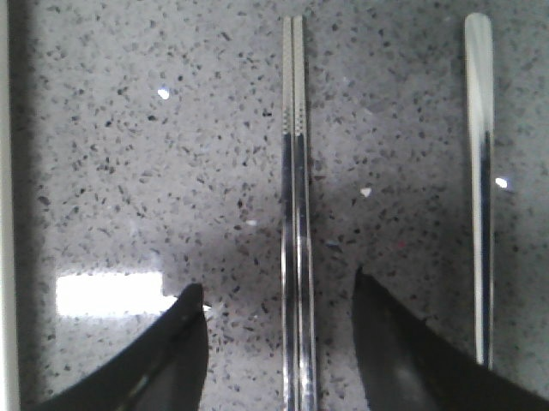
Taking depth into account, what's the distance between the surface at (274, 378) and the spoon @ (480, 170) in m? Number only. 0.101
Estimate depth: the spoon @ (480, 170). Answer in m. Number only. 0.143
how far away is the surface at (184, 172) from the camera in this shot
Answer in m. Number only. 0.151
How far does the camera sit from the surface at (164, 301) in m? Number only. 0.153
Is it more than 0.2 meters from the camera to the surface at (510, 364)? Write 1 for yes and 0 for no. 0
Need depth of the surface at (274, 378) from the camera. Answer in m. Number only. 0.151
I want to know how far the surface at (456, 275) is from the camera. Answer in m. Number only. 0.147
